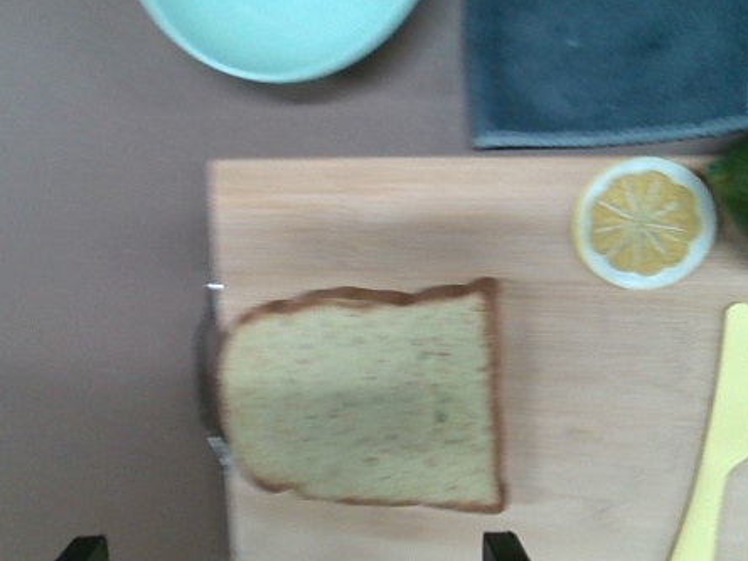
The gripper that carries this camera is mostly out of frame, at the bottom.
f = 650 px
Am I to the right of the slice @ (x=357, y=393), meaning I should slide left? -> no
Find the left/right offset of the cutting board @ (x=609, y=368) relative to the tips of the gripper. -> right 139 mm
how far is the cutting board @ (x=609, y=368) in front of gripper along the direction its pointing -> 145 mm
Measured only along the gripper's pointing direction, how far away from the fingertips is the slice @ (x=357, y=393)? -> 162 mm
